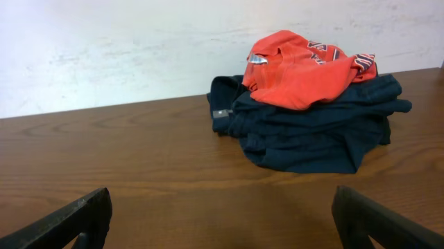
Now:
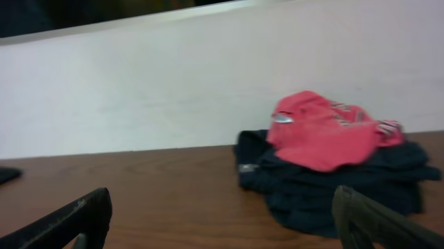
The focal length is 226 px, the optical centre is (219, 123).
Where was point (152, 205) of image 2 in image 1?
[125, 157]
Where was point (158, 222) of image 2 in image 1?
[131, 172]
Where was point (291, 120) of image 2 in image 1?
[267, 60]
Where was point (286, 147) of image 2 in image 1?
[260, 88]
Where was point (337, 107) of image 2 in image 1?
[314, 47]
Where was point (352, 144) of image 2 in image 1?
[328, 79]
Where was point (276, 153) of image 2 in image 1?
[250, 95]
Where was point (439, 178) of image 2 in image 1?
[408, 110]
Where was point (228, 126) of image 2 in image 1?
[202, 74]
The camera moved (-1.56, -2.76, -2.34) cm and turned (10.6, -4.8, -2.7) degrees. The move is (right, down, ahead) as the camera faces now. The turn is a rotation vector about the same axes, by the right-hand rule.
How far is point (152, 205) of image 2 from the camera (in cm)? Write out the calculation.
In image 1: (125, 157)
Lens distortion: small
Without the rotation = (125, 157) rotated by (-10.6, 4.8, 2.7) degrees = (140, 195)
Shift in x = 140 − 152 = -12 px
Pixels from centre = 140 − 219 = -79 px
Depth = (focal length × move right − pixels from centre × move ahead) ÷ shift = (226 × (-1.56) − (-79) × (-2.34)) ÷ (-12) = (-352.56 − 184.86) ÷ (-12) = -537.42 ÷ (-12) = 44.8 cm
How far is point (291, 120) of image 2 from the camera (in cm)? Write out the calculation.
In image 1: (267, 60)
Lens distortion: small
Without the rotation = (267, 60) rotated by (-10.6, 4.8, 2.7) degrees = (287, 105)
Shift in y = 105 − 120 = -15 px
Pixels from centre = 105 − 123 = -18 px
Depth = (focal length × move down − pixels from centre × move ahead) ÷ shift = (226 × (-2.76) − (-18) × (-2.34)) ÷ (-15) = (-623.76 − 42.12) ÷ (-15) = -665.88 ÷ (-15) = 44.4 cm
